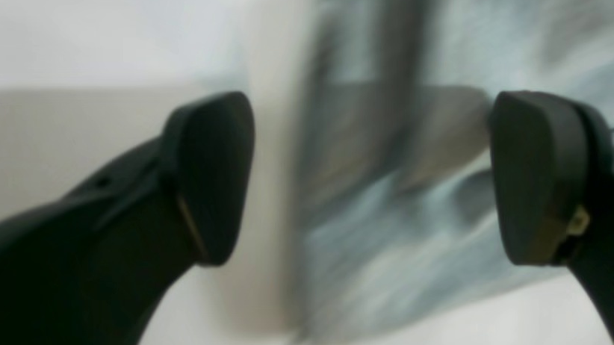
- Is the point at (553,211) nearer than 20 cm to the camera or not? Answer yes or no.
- yes
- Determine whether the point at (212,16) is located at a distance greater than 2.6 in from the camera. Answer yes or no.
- yes
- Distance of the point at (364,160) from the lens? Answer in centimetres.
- 11.8 cm
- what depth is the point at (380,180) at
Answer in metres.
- 0.118 m
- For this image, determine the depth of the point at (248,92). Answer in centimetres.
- 12.1 cm
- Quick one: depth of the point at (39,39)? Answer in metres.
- 0.112 m
